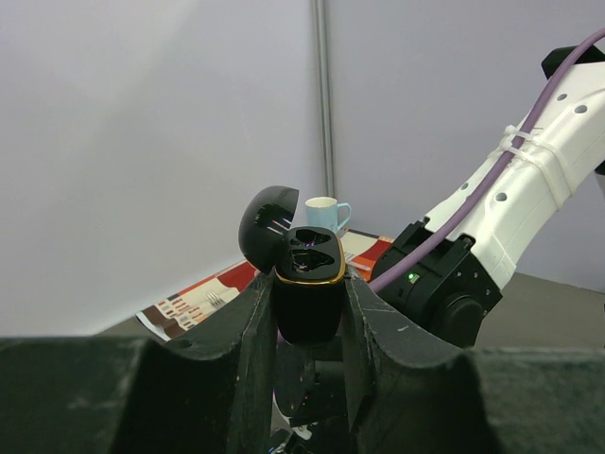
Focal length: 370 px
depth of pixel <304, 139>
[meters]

It's 1.039 meters away.

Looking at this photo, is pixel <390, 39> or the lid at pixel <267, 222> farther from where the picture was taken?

Pixel <390, 39>, I'd say.

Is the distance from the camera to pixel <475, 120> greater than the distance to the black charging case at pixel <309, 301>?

yes

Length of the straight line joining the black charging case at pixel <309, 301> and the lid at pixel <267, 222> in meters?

About 0.030 meters, straight-line.

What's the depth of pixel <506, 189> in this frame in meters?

That's 0.260 meters.

